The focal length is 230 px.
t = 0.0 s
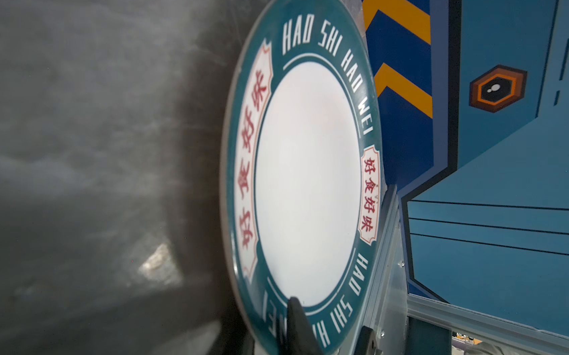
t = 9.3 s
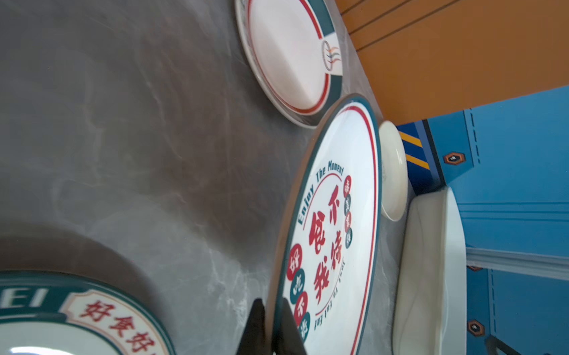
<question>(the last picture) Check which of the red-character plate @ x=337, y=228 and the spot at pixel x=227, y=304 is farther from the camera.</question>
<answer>The spot at pixel x=227, y=304</answer>
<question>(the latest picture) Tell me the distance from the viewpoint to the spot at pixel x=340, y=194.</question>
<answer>0.174 m</answer>
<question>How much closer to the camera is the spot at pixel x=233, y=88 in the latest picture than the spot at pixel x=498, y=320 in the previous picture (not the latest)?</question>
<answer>0.195 m</answer>
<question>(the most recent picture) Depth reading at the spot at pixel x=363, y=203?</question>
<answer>0.211 m</answer>
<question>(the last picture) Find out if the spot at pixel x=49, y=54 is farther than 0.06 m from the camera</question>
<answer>Yes</answer>
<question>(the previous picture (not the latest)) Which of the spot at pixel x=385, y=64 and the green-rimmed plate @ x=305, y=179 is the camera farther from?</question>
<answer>The spot at pixel x=385, y=64</answer>
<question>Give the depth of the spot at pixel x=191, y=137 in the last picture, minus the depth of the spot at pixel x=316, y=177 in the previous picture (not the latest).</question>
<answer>0.060 m</answer>
